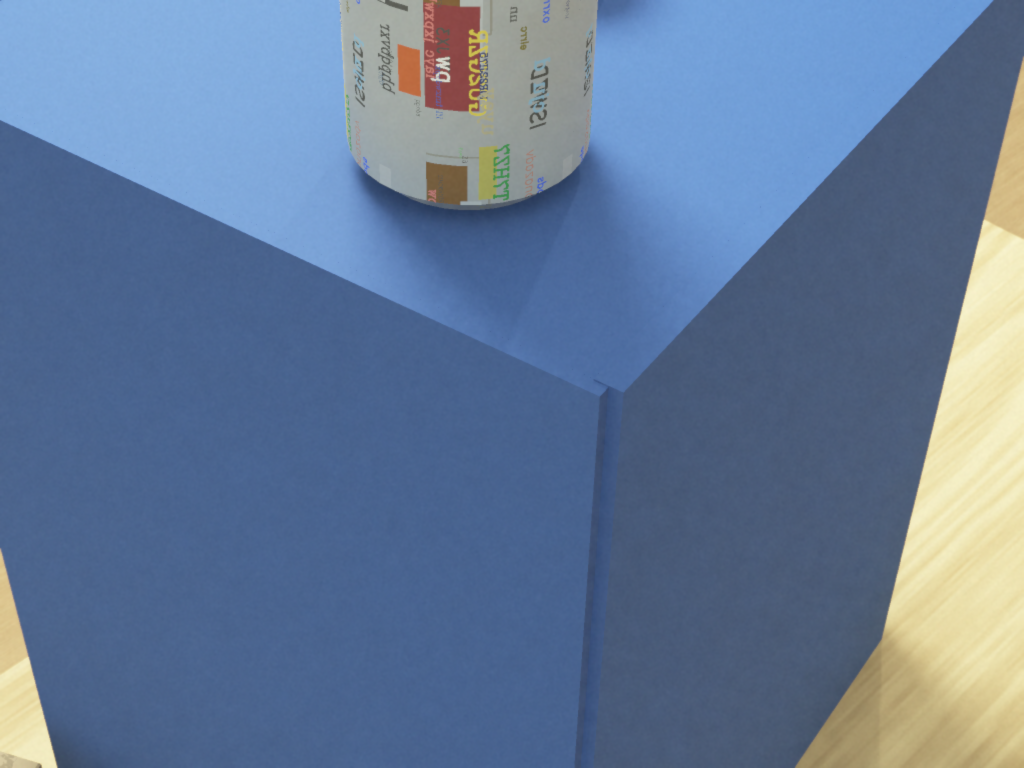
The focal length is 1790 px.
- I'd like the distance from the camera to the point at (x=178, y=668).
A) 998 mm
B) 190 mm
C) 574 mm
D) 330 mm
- C
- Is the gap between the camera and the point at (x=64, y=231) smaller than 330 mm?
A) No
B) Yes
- A
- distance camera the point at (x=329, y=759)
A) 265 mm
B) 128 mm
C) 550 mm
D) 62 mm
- C
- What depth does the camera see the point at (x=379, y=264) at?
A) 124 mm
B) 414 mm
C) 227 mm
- B
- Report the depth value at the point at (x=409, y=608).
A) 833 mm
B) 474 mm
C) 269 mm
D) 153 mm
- B
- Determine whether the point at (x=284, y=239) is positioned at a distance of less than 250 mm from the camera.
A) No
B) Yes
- A
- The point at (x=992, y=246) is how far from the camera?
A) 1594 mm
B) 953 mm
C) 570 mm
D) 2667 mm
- B
